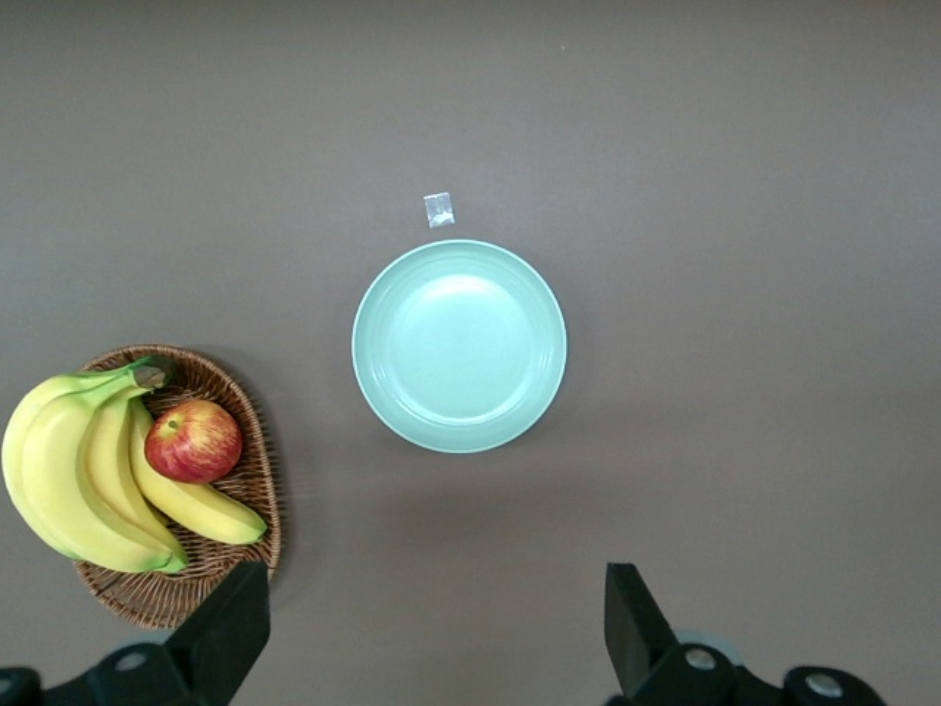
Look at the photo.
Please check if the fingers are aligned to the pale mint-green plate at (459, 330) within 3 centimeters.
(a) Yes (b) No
b
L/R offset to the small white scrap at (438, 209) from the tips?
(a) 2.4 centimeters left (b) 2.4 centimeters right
a
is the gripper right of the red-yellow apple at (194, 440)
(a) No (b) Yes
b
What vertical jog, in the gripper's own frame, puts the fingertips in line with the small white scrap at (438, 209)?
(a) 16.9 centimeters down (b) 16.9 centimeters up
b
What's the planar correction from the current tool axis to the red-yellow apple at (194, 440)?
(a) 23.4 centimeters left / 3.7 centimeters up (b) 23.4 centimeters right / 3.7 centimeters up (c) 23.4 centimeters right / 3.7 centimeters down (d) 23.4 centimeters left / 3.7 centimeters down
d
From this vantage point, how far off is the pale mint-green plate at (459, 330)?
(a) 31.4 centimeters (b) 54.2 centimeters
b
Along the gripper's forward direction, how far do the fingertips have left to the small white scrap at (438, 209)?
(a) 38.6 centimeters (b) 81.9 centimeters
a
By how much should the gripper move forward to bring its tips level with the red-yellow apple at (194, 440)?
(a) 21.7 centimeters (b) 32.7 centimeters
b
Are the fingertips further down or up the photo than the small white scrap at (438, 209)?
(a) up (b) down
b
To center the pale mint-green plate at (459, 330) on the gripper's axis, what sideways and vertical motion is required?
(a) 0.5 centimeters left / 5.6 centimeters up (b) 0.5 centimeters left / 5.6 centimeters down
a
